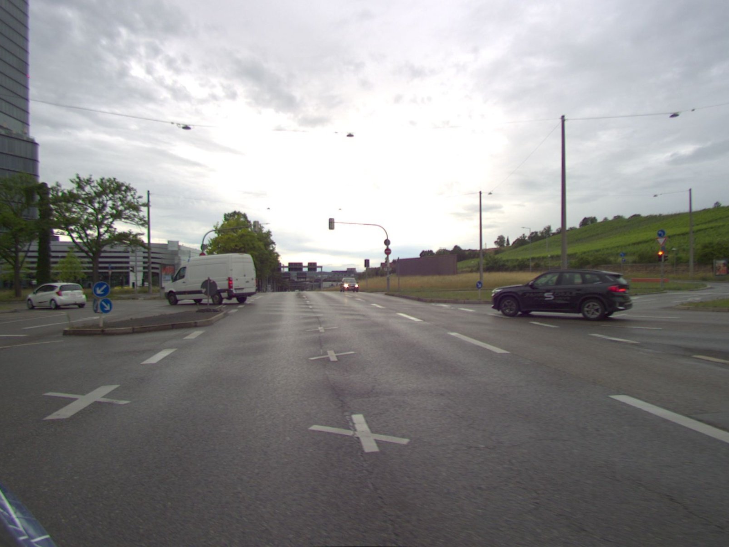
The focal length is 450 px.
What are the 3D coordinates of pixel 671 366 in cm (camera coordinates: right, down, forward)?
(478, 141, 709)

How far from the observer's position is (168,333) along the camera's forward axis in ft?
39.0

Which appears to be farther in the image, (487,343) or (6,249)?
(6,249)

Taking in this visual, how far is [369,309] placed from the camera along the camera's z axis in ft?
62.3

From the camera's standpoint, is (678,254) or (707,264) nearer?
(707,264)

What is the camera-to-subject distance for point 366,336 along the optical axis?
10536mm

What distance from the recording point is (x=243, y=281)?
23.2 metres

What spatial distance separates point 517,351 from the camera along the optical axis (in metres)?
8.52

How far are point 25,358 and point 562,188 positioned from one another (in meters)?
30.4

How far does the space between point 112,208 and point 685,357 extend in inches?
2181

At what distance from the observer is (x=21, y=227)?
43.1 meters

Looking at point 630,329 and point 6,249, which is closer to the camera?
point 630,329

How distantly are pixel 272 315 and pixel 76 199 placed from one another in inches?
1459

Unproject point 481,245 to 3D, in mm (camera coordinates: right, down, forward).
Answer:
(14405, -3354, 55819)

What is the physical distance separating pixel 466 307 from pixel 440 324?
25.7 feet

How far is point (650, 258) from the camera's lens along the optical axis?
72464 millimetres

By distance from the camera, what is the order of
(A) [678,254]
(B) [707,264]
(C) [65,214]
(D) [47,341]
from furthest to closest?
(A) [678,254] → (B) [707,264] → (C) [65,214] → (D) [47,341]

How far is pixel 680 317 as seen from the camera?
1434 centimetres

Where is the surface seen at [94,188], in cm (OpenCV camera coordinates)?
(-2628, -802, 4433)

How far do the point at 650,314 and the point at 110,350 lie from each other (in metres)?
16.3

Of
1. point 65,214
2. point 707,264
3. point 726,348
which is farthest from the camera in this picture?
point 707,264

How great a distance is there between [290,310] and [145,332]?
7079mm

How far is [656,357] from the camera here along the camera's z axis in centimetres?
798
